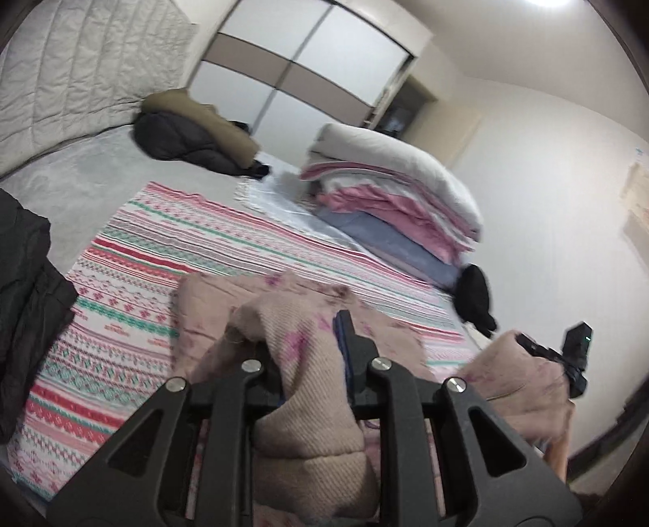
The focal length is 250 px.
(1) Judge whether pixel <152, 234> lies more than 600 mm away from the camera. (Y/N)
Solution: N.
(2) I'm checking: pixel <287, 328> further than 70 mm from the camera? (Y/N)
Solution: Y.
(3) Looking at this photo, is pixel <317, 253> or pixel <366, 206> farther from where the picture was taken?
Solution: It would be pixel <366, 206>.
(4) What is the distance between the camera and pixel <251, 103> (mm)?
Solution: 1721 mm.
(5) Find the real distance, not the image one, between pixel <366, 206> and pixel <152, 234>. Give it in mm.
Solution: About 734 mm, straight-line.
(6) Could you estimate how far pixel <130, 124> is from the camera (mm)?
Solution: About 734 mm.
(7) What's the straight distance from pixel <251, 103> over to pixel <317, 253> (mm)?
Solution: Roughly 1663 mm in a straight line.
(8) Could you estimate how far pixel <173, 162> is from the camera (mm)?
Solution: Maybe 722 mm.
